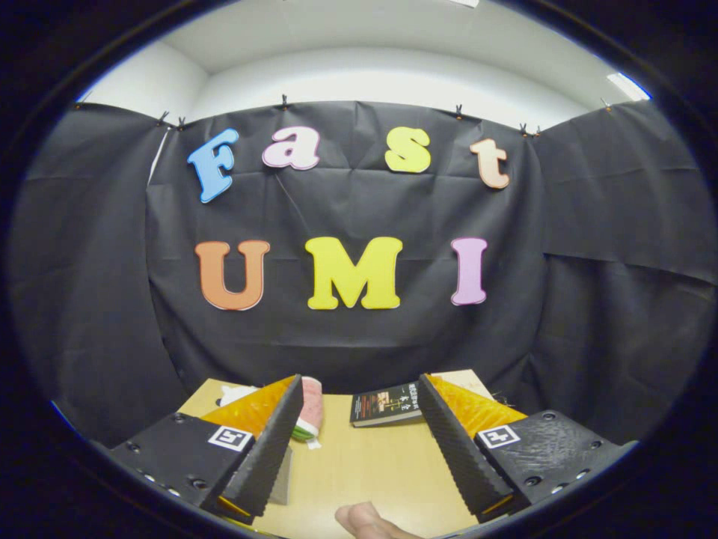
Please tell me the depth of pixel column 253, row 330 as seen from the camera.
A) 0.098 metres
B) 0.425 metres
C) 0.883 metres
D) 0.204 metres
C) 0.883 metres

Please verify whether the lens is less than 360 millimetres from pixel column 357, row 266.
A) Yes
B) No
B) No

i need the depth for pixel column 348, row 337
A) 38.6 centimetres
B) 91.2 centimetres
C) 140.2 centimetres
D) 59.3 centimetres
B) 91.2 centimetres

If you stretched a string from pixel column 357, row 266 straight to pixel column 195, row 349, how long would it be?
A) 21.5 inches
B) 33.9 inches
B) 33.9 inches

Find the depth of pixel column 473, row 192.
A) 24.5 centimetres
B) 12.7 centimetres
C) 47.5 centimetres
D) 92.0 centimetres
D) 92.0 centimetres

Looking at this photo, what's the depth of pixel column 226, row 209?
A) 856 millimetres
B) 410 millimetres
A) 856 millimetres

